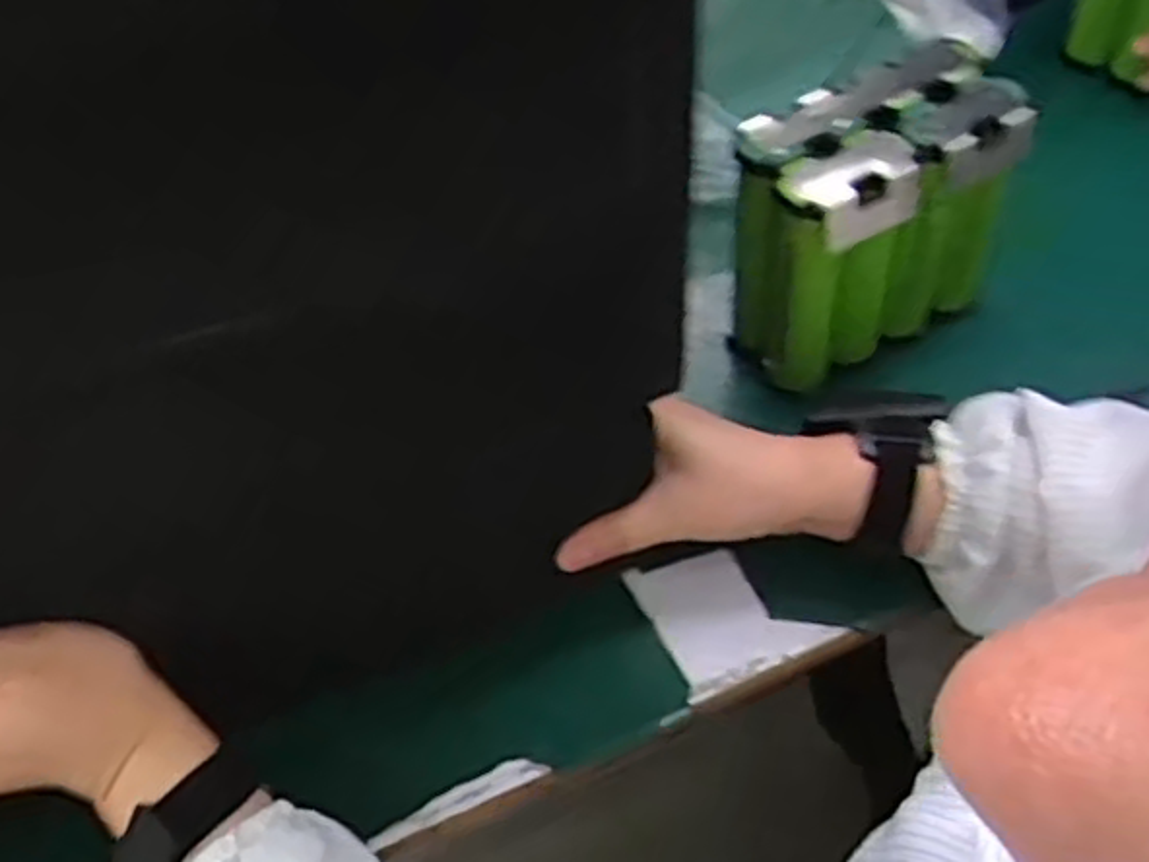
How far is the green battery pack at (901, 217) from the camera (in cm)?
60.4
